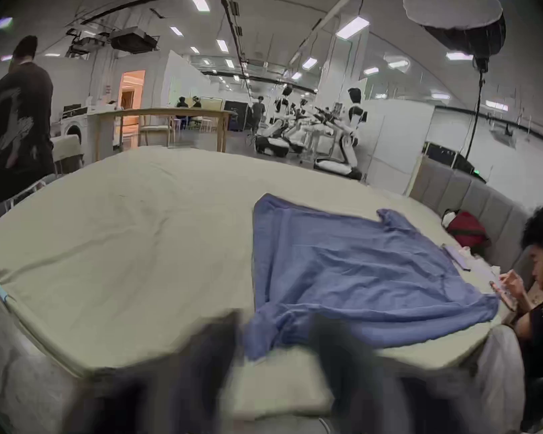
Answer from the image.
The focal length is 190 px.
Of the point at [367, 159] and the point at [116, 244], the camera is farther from the point at [367, 159].
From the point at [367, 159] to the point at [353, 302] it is 367.1 cm.
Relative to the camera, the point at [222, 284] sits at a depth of 25.0 cm.
